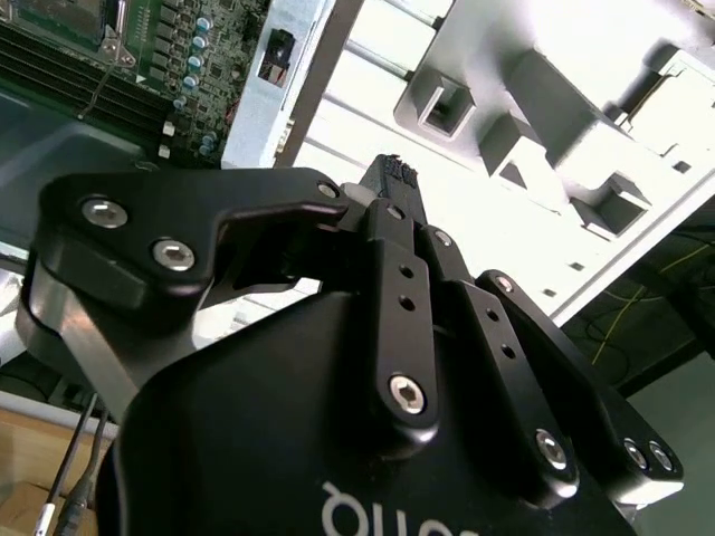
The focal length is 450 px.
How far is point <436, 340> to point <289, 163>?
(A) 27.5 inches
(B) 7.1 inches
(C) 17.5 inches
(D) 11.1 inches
D
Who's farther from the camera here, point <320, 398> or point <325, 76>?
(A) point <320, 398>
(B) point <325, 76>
B
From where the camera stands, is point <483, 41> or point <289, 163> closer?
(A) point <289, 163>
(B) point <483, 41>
B
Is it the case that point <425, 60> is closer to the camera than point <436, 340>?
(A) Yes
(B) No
B
